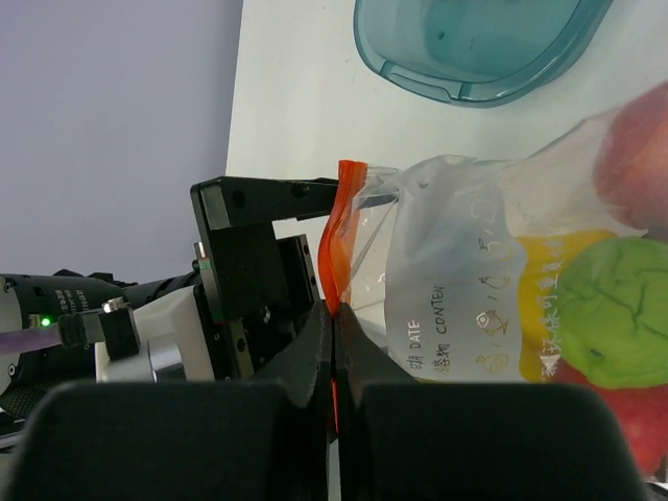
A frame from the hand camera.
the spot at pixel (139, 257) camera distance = 0.790 m
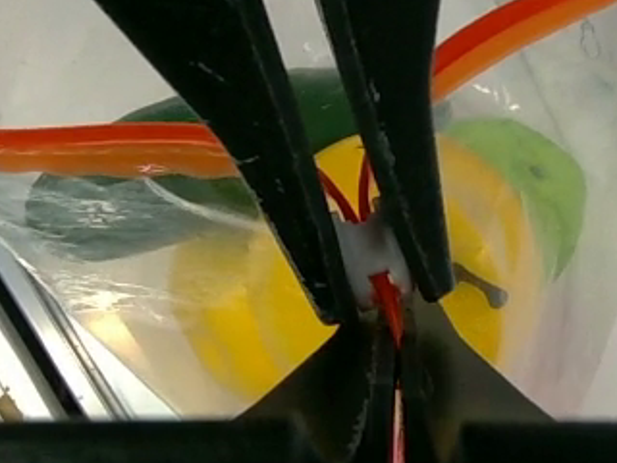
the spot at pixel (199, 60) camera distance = 0.076 m
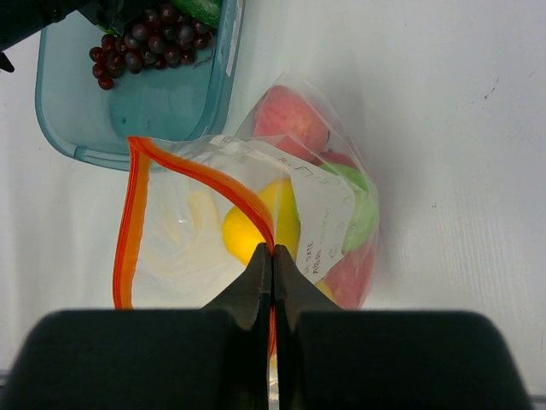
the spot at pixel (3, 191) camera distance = 0.542 m
